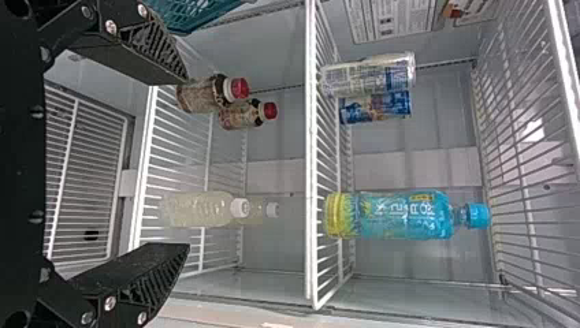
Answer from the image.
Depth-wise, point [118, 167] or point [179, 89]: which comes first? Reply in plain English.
Point [179, 89] is the nearer one.
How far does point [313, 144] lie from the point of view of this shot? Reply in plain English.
Depth: 39.2 cm.
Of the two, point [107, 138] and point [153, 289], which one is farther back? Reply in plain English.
Point [107, 138] is more distant.
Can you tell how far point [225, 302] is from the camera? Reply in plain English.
Maybe 40.9 cm.
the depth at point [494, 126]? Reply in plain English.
It's about 55.2 cm away.
